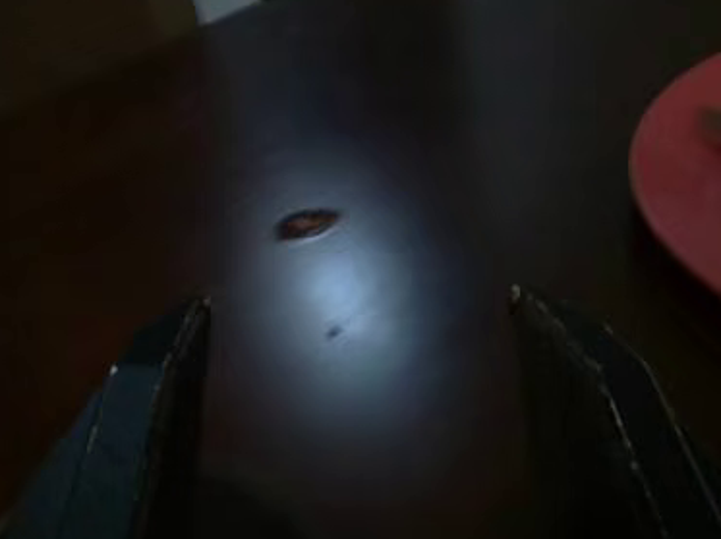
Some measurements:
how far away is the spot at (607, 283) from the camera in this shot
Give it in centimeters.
It's about 31 cm away.
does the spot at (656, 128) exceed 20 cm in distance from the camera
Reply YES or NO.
YES
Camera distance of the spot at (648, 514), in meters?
0.07 m.
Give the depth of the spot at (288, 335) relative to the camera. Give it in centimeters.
The depth is 33 cm.
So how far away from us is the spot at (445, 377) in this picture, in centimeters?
Its depth is about 29 cm.
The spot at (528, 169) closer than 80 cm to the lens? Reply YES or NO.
YES
